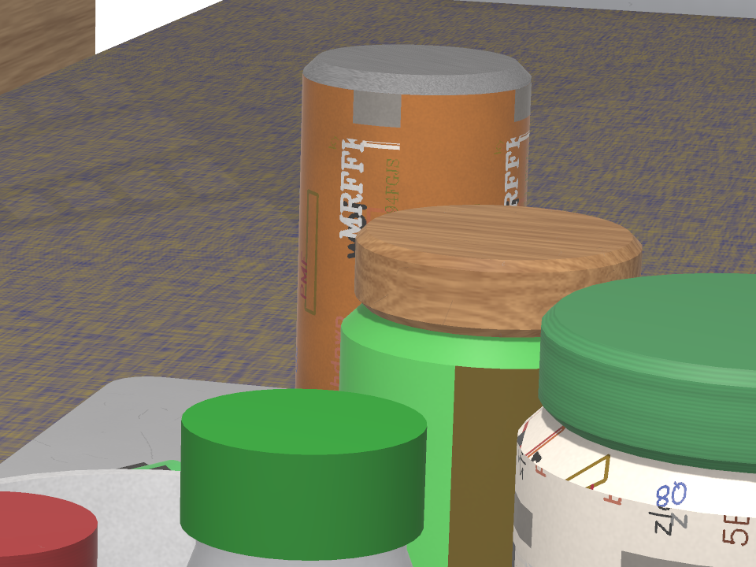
The depth of the surface at (55, 344) exceeds that of the surface at (432, 207) by 415 millimetres.
The camera is separated from the surface at (339, 41) by 1744 millimetres.
The z-distance from the camera to the surface at (252, 473) is 353 millimetres.
In camera coordinates, the surface at (352, 149) has a depth of 843 millimetres.
The distance from the camera to the surface at (353, 99) is 840 millimetres.
